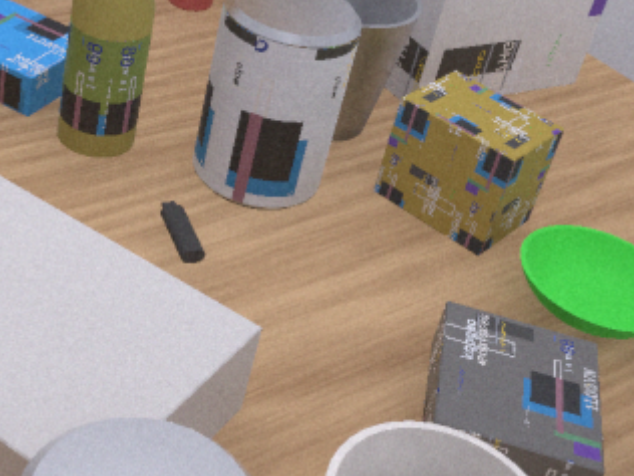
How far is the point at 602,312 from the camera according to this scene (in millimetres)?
643

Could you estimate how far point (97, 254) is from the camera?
1.688 ft

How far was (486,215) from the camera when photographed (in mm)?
651

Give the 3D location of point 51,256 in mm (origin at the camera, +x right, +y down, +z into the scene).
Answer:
(-115, 8, 506)

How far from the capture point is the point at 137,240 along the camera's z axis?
608 mm

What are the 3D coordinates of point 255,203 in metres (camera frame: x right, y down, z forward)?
(-0.033, -0.019, 0.646)

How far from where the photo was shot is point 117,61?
24.50 inches

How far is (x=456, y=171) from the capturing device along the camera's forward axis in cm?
65.2

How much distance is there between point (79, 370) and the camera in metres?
0.457

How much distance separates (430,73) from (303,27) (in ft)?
0.613

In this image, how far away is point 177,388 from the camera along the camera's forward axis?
0.462m

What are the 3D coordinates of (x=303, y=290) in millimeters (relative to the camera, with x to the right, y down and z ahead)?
(-7, 26, 607)

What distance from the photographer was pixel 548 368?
55.8 cm
